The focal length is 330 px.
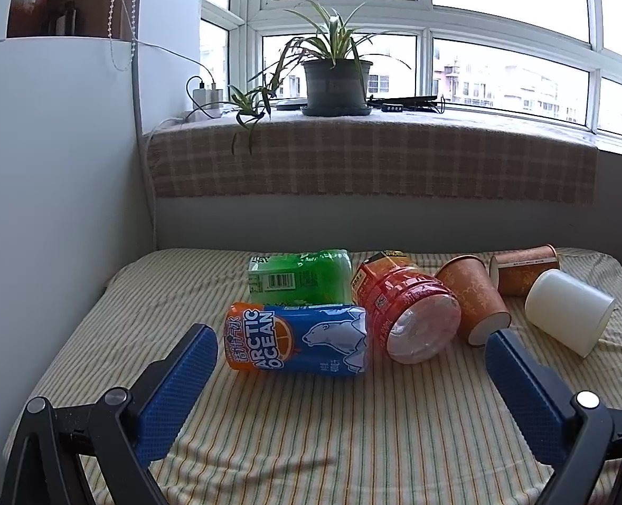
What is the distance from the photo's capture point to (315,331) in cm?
26.0

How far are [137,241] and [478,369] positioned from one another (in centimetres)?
60.4

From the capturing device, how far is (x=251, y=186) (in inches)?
22.47

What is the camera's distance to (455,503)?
0.160 meters

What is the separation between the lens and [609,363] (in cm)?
22.7

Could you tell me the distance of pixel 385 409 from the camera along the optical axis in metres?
0.248

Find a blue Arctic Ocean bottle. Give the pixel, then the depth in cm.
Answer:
(297, 336), 26.1 cm

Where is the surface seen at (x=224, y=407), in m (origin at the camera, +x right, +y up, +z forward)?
(-0.078, -0.135, 0.256)

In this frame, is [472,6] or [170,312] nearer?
[170,312]

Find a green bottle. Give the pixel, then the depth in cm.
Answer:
(302, 276), 35.5 cm

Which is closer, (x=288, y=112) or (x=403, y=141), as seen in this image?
(x=403, y=141)

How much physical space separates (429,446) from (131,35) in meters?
0.737

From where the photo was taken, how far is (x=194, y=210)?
1.982ft

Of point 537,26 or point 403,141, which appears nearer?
point 403,141

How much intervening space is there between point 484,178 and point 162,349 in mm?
564

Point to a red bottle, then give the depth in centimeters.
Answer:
(405, 310), 25.4 centimeters

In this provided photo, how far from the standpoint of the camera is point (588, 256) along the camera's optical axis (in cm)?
41.2

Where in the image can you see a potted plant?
[337,81]

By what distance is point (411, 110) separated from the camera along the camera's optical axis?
0.791 m

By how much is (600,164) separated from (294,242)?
662mm

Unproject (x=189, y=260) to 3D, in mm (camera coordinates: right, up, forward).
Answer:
(-196, -14, 501)
